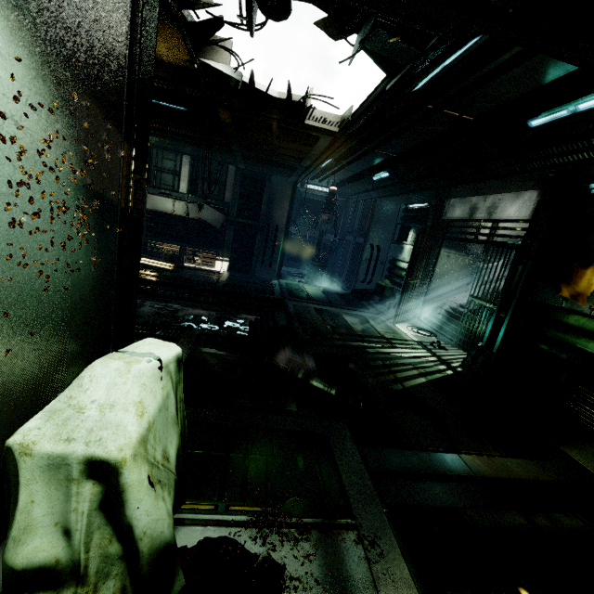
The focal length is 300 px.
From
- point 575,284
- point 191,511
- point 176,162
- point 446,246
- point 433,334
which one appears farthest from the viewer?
point 176,162

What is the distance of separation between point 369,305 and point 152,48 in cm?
1056

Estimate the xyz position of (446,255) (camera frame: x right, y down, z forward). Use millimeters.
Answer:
(5295, -1459, 10492)

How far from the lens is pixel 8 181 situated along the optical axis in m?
1.07

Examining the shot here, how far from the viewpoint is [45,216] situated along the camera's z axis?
1436 millimetres

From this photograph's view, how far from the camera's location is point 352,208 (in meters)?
16.5

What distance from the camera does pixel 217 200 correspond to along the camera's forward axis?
40.3 feet

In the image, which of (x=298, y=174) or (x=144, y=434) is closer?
(x=144, y=434)

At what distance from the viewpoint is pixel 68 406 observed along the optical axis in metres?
1.25

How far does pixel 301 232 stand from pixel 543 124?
12473mm

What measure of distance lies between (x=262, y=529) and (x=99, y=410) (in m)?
1.23

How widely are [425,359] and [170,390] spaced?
673 centimetres

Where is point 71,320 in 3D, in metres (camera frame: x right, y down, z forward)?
(-1.36, 0.14, 1.80)

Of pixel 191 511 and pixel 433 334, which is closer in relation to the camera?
pixel 191 511

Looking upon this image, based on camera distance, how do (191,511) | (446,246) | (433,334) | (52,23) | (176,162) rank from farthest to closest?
(176,162) > (446,246) > (433,334) > (191,511) > (52,23)

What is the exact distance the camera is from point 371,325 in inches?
357

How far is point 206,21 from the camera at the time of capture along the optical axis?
3.56 meters

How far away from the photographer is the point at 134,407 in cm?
132

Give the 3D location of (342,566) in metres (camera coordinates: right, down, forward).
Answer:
(0.26, 1.54, 1.69)

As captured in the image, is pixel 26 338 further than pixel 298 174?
No

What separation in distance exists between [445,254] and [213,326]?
326 inches

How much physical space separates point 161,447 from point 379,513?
1.58 m

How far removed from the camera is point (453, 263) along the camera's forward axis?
34.8ft
